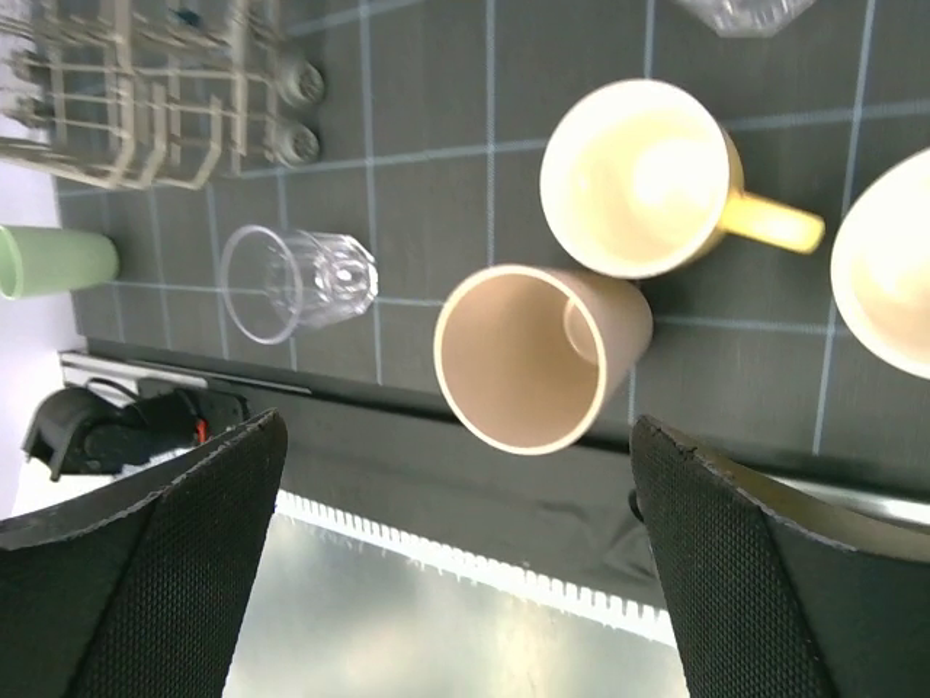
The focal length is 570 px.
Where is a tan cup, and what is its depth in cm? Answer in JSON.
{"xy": [532, 356], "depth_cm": 33.5}
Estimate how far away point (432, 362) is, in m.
0.45
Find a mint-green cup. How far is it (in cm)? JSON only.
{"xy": [57, 262], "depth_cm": 60.9}
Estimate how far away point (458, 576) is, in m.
0.47
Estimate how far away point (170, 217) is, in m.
0.60
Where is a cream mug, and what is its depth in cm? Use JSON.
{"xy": [641, 175], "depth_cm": 33.0}
